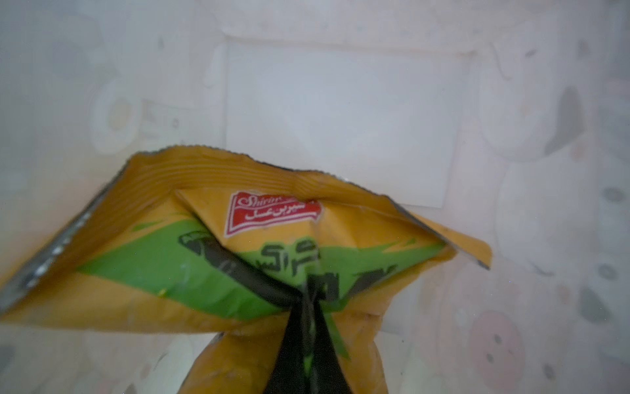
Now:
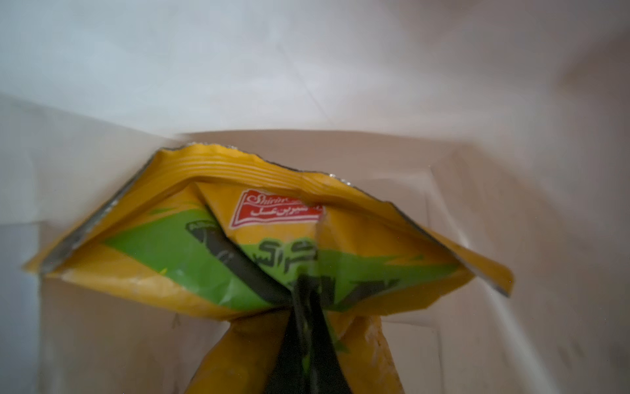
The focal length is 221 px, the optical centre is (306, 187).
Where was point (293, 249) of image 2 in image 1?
moved
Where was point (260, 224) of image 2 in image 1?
moved
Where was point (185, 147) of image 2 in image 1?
moved
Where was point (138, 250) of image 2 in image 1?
moved
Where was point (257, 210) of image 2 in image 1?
moved
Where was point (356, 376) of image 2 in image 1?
moved
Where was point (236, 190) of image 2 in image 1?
moved
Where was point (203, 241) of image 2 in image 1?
moved
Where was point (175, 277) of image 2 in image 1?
moved
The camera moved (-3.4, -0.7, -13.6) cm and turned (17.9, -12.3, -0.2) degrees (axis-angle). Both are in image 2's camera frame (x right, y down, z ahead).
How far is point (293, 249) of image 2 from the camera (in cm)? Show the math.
In image 1: it moved, so can't triangulate
Depth ≈ 6.9 cm
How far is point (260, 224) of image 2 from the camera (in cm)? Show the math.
In image 1: it moved, so can't triangulate
Depth ≈ 7.2 cm
